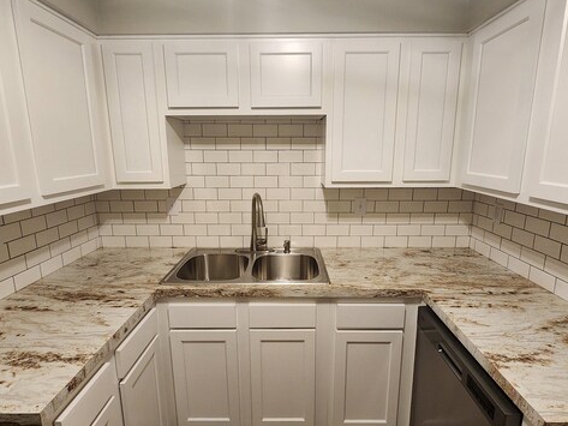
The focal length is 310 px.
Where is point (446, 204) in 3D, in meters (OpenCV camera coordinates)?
(1.03, -0.05, 1.94)

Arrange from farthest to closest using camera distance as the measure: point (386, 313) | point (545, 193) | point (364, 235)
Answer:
1. point (364, 235)
2. point (386, 313)
3. point (545, 193)

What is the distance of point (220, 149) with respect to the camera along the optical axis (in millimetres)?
1922

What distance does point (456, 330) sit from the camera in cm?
109

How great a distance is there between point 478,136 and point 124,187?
1.85 metres

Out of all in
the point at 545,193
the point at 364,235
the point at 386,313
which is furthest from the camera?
the point at 364,235

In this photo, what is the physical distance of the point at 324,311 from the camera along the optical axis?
150cm

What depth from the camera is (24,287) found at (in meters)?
1.45

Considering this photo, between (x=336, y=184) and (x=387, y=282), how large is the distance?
1.90 feet

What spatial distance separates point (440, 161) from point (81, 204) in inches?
82.1

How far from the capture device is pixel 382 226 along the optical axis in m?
1.97

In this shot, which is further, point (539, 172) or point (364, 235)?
point (364, 235)

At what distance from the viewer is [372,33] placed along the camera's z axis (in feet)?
5.01

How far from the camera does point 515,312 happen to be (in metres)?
1.16

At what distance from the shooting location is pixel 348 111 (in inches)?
63.3

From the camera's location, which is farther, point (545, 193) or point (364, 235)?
point (364, 235)

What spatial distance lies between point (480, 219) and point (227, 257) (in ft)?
5.19

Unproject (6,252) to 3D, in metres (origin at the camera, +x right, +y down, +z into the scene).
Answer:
(-1.20, 0.17, 1.36)

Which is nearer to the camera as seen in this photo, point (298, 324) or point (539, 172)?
point (539, 172)

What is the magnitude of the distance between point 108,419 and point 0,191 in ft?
2.77

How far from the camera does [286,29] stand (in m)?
1.53

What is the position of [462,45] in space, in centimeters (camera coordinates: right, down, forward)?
(90, -84, 153)

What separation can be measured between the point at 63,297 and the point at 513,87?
6.80 feet
